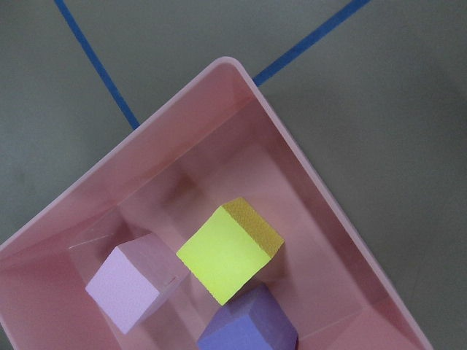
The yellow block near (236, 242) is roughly 8.2 centimetres across.
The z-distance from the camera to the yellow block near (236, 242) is 28.1 centimetres.
